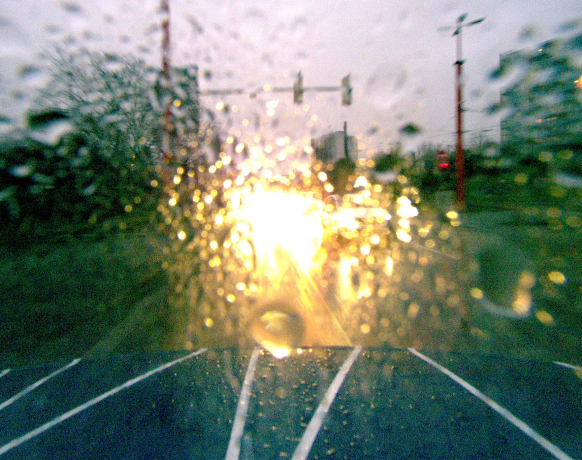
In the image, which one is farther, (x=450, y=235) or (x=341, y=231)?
(x=450, y=235)

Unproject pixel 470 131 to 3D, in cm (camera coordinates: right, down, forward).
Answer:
(856, -484, 1519)

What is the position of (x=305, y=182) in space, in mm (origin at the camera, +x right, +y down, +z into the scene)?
(2583, -10021, 63181)

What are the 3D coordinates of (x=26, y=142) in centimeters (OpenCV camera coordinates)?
(-1722, -561, 1712)

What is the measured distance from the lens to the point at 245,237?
38.6ft

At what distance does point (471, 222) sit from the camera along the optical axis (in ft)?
51.0

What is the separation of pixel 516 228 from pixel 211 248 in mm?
11863

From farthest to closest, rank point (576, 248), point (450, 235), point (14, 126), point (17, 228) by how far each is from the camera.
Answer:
point (14, 126) > point (17, 228) > point (450, 235) > point (576, 248)

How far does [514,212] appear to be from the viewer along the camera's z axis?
23.1 m

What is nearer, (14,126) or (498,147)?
(14,126)

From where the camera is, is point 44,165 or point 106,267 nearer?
point 106,267

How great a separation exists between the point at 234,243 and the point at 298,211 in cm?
1185

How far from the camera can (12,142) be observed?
16.9m

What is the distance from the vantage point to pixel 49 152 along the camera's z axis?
17.6 meters

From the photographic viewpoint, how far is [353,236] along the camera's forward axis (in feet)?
34.8

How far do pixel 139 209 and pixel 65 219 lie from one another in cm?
584

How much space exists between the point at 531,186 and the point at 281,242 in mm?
59596

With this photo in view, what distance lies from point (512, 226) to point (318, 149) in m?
32.3

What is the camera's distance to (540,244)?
951cm

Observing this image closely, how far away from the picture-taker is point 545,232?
11.9 metres

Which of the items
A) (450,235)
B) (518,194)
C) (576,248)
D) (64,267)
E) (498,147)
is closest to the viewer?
(64,267)

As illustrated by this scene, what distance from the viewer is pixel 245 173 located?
6834 centimetres

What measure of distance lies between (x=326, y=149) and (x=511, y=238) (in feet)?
113
